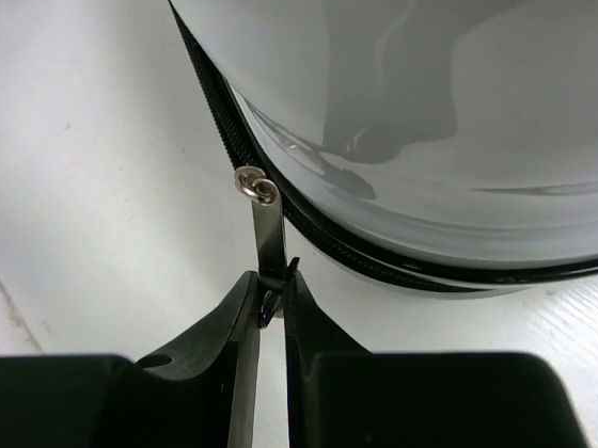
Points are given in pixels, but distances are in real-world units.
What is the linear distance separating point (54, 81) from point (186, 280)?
220 mm

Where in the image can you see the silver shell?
[426, 105]

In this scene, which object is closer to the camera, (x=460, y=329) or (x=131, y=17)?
(x=460, y=329)

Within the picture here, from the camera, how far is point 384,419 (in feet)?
0.10

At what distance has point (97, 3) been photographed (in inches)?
14.08

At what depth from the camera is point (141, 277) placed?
27.2cm

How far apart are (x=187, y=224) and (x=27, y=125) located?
185 millimetres

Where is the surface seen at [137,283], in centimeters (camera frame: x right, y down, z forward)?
(-10.5, 3.9, 27.1)

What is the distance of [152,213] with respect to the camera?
283 millimetres

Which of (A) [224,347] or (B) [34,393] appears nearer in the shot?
(B) [34,393]

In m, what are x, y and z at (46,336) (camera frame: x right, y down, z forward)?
(-0.171, 0.076, 0.279)

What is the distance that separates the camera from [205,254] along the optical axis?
0.26 meters

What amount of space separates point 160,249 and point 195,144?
2.96 inches

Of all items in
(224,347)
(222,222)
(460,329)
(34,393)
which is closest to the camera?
(34,393)

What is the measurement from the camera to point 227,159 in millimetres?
278

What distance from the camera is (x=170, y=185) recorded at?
0.935 feet

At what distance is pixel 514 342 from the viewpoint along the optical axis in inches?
8.11

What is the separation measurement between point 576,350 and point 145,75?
0.33 metres
